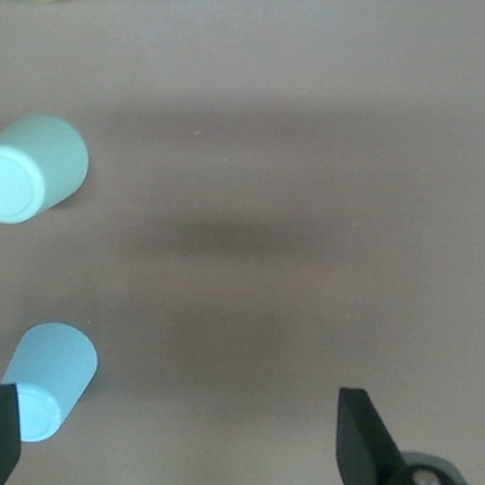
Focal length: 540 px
**What forward advance puts the fingertips level with the blue cup @ column 51, row 379? Tell me briefly.**
Something like 26.4 cm.

**Looking down from my wrist, is the blue cup @ column 51, row 379 off to my left? Reply YES or NO.**
YES.

